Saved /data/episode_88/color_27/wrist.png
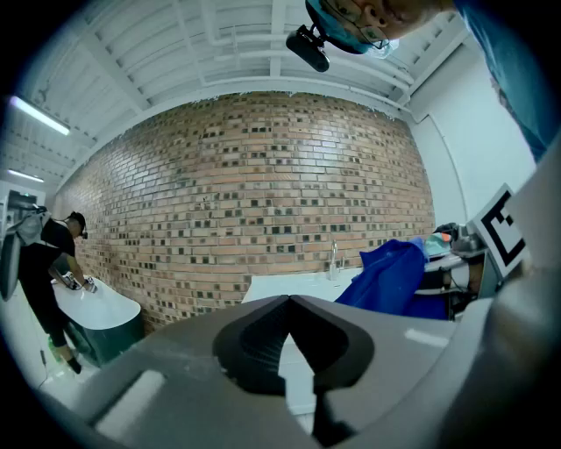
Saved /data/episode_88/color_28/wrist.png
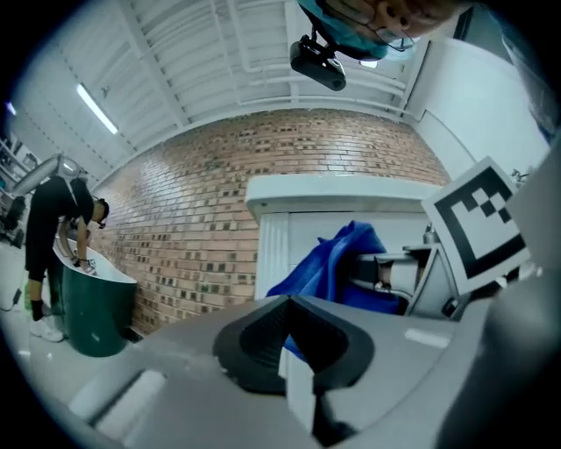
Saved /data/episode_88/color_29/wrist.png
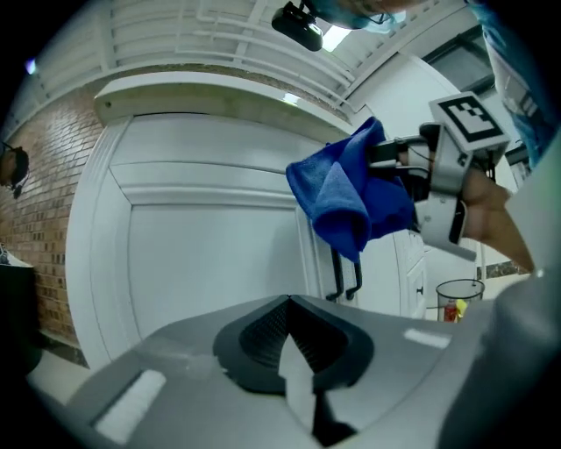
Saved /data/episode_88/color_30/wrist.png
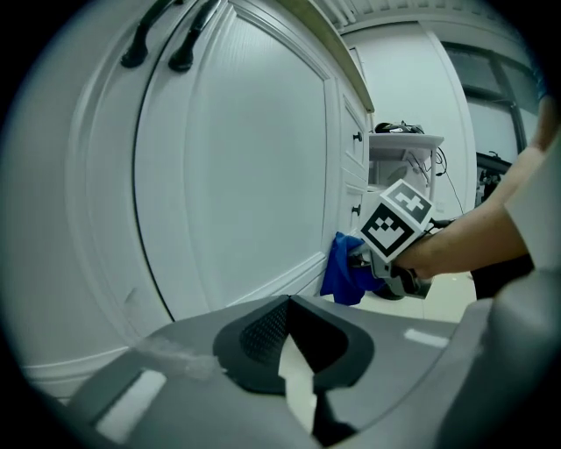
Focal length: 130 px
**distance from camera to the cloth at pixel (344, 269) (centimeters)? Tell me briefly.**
Close to 23.6 cm.

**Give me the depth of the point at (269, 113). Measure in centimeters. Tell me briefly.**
Somewhere near 11.9 cm.

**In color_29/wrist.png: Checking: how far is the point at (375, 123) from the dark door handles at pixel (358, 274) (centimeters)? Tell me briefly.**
It's about 18.7 cm.

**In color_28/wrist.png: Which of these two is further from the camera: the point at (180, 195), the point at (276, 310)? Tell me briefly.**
The point at (180, 195) lies farther out.

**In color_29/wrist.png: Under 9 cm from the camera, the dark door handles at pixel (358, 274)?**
nope

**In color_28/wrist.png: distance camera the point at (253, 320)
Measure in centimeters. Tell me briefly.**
Somewhere near 6.4 cm.

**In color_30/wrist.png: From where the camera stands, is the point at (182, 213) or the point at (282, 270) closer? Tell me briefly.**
The point at (182, 213) is closest.

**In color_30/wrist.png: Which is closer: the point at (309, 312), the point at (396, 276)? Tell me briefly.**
It's the point at (309, 312).

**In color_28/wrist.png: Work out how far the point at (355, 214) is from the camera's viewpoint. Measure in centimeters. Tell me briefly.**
It's about 22.1 cm away.

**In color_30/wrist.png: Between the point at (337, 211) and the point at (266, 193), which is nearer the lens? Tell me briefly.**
It's the point at (266, 193).

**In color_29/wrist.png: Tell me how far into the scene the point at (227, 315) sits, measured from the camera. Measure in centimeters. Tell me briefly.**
Close to 6.9 cm.

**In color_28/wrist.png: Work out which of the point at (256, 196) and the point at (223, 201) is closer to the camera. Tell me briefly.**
Going with the point at (256, 196).

